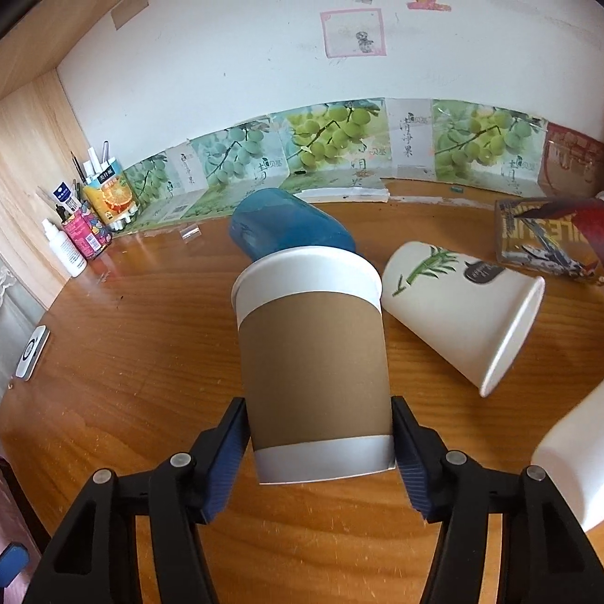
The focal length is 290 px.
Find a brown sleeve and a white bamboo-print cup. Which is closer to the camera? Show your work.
Brown sleeve: at (313, 367), depth ≈ 9.3 cm
White bamboo-print cup: at (459, 309), depth ≈ 11.7 cm
Depths: 9.3 < 11.7
Answer: brown sleeve
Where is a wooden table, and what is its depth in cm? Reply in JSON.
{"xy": [139, 371], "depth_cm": 21.7}
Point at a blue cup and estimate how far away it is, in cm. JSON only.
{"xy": [289, 227], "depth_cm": 19.2}
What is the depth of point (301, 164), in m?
0.372
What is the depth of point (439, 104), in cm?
24.5
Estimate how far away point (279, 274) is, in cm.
10.4
